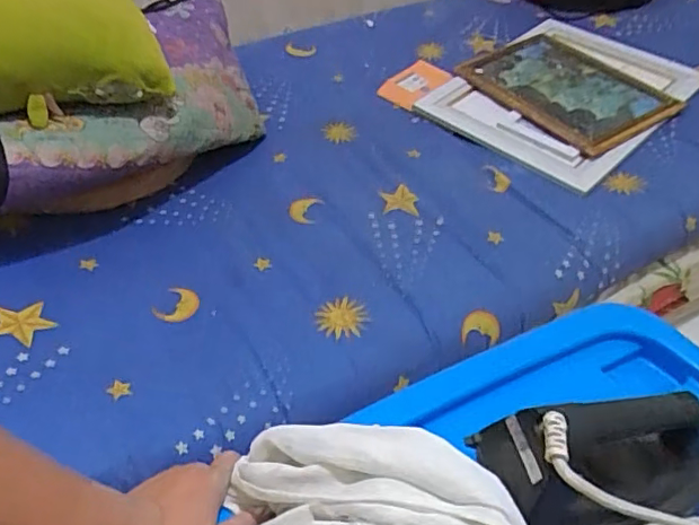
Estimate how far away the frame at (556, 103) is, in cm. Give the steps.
Opposite edges: (456, 71), (684, 104)
Actual size ≈ 46.7 cm
Size in pixels = √((684 − 456)² + (104 − 71)²) = 230 px
Focal length ≈ 630 px
Distance = focal length × actual size ÷ size in pixels = 630 × 46.7 ÷ 230 = 127.9 cm
